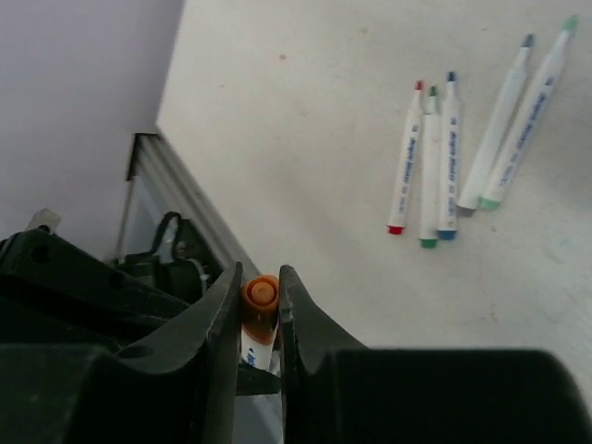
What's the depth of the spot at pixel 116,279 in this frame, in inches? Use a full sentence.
The spot at pixel 116,279 appears at a camera distance of 7.1 in.
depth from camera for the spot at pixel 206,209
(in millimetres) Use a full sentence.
The spot at pixel 206,209 appears at a camera distance of 564 mm.
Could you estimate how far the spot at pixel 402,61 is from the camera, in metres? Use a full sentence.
The spot at pixel 402,61 appears at a camera distance of 0.317 m.
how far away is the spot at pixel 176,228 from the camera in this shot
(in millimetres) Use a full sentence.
From where the picture was taken, the spot at pixel 176,228 is about 604 mm away.
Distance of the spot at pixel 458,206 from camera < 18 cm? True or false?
False
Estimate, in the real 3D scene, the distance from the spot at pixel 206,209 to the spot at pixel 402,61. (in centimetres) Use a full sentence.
The spot at pixel 206,209 and the spot at pixel 402,61 are 33.5 cm apart.
